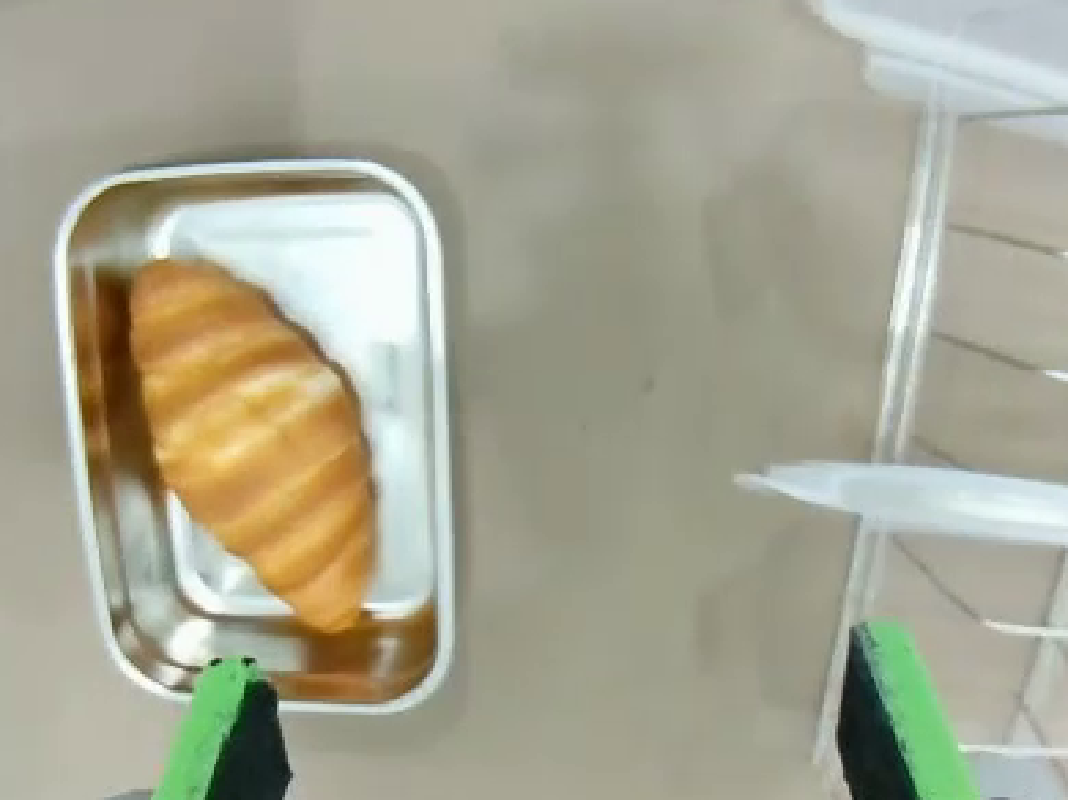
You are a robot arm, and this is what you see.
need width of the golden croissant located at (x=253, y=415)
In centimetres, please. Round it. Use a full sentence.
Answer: The span of the golden croissant located at (x=253, y=415) from edge to edge is 7cm.
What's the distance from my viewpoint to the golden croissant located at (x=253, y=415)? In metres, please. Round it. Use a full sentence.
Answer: Seen from the camera, the golden croissant located at (x=253, y=415) lies at a depth of 0.32m.
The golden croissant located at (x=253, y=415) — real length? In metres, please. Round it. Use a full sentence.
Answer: Taking its longest dimension, the golden croissant located at (x=253, y=415) measures about 0.13m.
